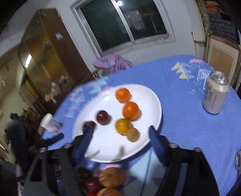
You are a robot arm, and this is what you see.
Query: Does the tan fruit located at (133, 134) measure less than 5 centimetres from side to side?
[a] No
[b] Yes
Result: [b] Yes
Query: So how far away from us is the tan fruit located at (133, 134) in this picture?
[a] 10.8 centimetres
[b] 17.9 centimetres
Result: [b] 17.9 centimetres
